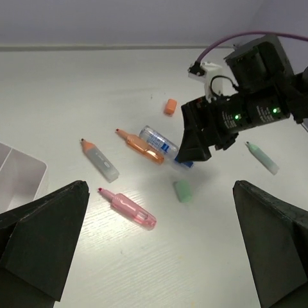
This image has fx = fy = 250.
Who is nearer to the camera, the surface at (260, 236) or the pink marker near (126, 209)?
The surface at (260, 236)

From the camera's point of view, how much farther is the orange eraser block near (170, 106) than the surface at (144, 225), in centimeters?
17 cm

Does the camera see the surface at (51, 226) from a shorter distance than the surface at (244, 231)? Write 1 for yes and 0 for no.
1

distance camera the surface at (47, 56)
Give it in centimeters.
61 cm

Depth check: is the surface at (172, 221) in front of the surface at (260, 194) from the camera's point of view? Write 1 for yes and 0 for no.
0

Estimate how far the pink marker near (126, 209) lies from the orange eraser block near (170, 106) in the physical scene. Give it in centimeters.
29 cm

